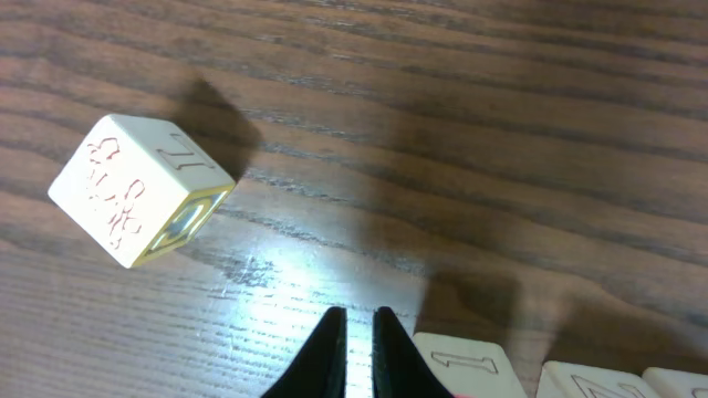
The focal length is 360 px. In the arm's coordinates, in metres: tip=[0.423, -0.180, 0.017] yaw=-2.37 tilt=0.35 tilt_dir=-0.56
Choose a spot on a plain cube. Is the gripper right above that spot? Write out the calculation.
Plain cube: at (677, 379)
Spot straight below the gripper: (359, 292)
Error right in the image ~ 0.096 m
Error up in the image ~ -0.021 m
Image right, in the arm's axes = (cos(yaw), sin(yaw)) = (cos(-2.37), sin(-2.37)) = (-0.717, -0.697)
Image up, in the arm's axes = (-sin(yaw), cos(yaw)) = (0.697, -0.717)
Move = error right * image right + error up * image up = 0.096 * (-0.717, -0.697) + (-0.021) * (0.697, -0.717) = (-0.083, -0.052) m
Goal = tip + move = (0.423, -0.180) + (-0.083, -0.052) = (0.340, -0.232) m
Distance to move = sqrt((-0.083)**2 + (-0.052)**2) = 0.098 m
Lined up (within 0.02 m)? 0.098 >= 0.02, so no
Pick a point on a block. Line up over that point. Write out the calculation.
Block: at (141, 187)
Spot straight below the gripper: (359, 292)
Error right in the image ~ -0.054 m
Error up in the image ~ 0.036 m
Image right, in the arm's axes = (cos(yaw), sin(yaw)) = (cos(-2.37), sin(-2.37)) = (-0.717, -0.697)
Image up, in the arm's axes = (-sin(yaw), cos(yaw)) = (0.697, -0.717)
Move = error right * image right + error up * image up = -0.054 * (-0.717, -0.697) + 0.036 * (0.697, -0.717) = (0.064, 0.012) m
Goal = tip + move = (0.423, -0.180) + (0.064, 0.012) = (0.487, -0.168) m
Distance to move = sqrt(0.064**2 + 0.012**2) = 0.065 m
Lined up before the move (within 0.02 m)? 0.065 >= 0.02, so no
